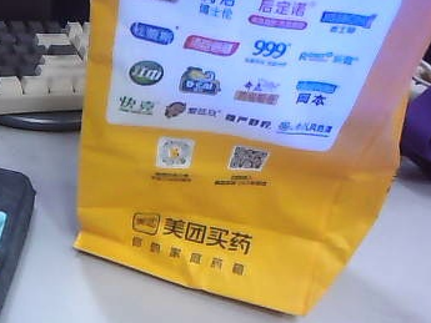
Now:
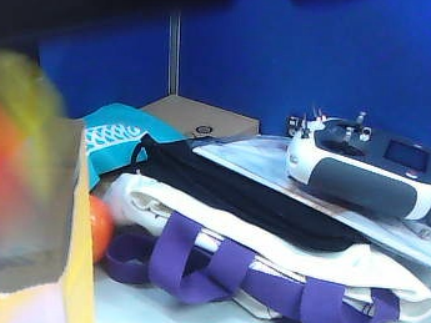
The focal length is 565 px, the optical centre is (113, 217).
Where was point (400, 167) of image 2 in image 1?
out of view
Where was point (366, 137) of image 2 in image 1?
out of view
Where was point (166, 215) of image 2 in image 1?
[428, 84]
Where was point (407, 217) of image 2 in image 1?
out of view
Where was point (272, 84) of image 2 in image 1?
out of view
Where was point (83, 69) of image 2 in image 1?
out of view
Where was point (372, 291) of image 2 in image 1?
out of view
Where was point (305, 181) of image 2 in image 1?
out of view
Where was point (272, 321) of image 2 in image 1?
out of view
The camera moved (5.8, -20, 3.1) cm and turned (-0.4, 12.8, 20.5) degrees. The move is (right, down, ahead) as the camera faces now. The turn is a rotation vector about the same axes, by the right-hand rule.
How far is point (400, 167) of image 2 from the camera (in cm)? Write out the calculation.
Same point in image 1: out of view, so can't triangulate
Depth ≈ 58.1 cm
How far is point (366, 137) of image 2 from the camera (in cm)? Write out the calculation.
Same point in image 1: out of view, so can't triangulate
Depth ≈ 63.3 cm
